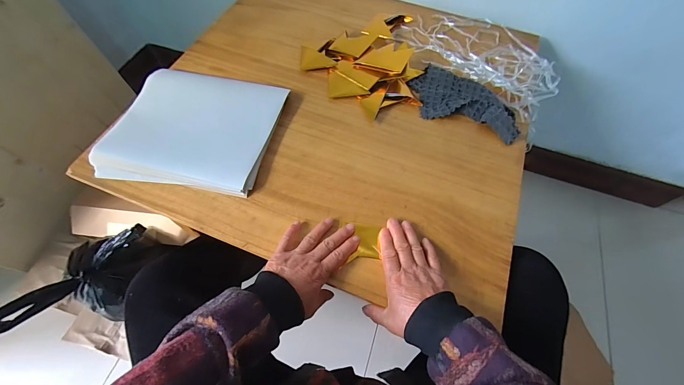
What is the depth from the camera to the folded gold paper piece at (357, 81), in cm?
56.7
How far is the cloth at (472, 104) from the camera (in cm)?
53.4
